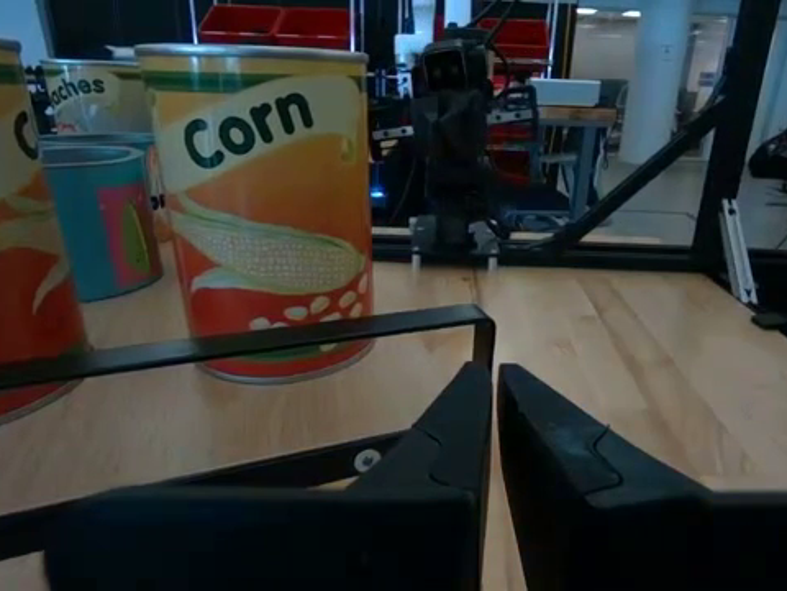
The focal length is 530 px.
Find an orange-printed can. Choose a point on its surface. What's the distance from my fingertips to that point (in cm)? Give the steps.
Where the fingertips would meet: at (503, 393), depth ≈ 11.0 cm
Orange-printed can: at (259, 107), depth ≈ 14.4 cm
Forward = object depth − fingertip depth = 14.4 − 11.0 = 3.4 cm
Right of the fingertips ≈ -6.3 cm
Down from the fingertips ≈ -7.1 cm
Straight-line distance = √(forward² + right² + down²) = √(3.4² + (-6.3)² + (-7.1)²) = 10.1 cm
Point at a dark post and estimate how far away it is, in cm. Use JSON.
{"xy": [755, 48], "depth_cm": 64.8}
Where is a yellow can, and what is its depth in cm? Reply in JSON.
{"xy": [95, 89], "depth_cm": 34.5}
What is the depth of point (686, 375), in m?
0.494
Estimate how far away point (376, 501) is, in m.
0.036
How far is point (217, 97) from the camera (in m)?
0.142
